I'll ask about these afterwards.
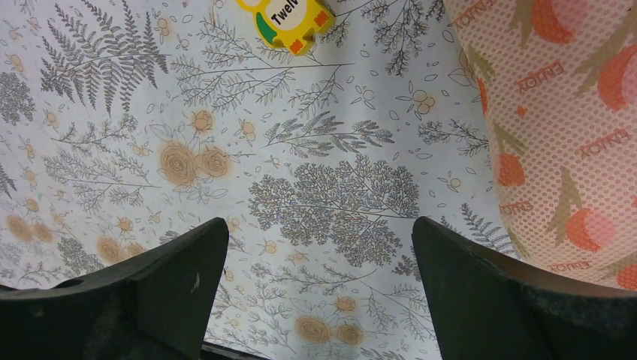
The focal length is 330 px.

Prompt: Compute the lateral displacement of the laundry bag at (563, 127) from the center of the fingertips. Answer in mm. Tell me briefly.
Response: 130 mm to the right, roughly.

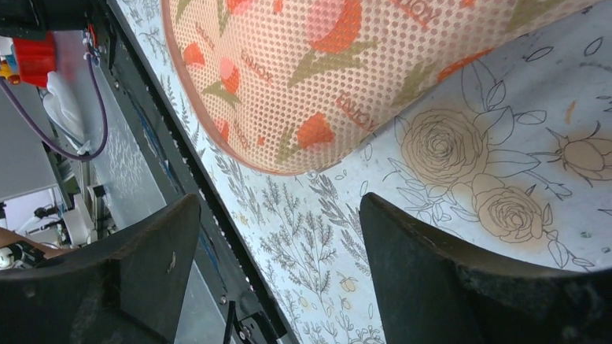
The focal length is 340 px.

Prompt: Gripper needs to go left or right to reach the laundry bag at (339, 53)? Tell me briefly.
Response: Looks like right.

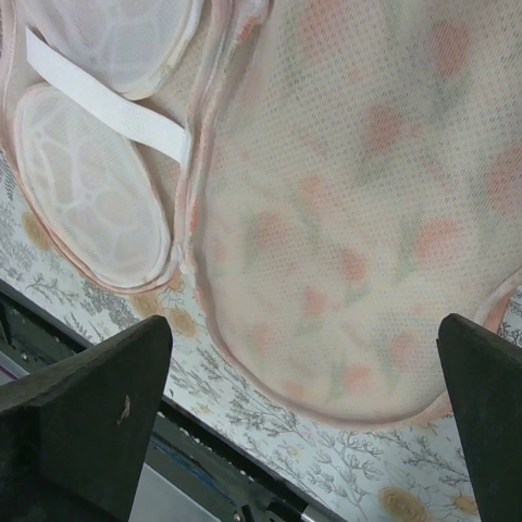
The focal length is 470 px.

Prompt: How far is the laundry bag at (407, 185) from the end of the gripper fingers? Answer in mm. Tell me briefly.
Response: Around 108 mm, I'd say.

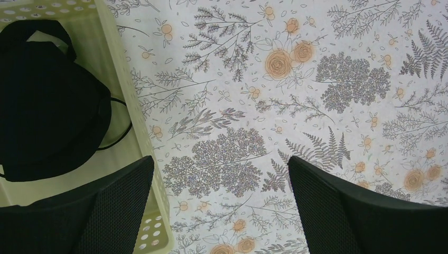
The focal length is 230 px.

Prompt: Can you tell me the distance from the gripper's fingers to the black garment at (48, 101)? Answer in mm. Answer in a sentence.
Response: That's about 205 mm.

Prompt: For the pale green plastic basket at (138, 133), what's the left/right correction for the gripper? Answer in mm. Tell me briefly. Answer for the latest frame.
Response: Close to 83 mm to the left.

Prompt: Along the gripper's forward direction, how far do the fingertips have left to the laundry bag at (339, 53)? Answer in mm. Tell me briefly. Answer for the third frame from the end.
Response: Looks like 43 mm.

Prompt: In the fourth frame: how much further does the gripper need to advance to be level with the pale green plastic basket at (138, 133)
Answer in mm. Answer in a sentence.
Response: The pale green plastic basket at (138, 133) is 59 mm ahead.

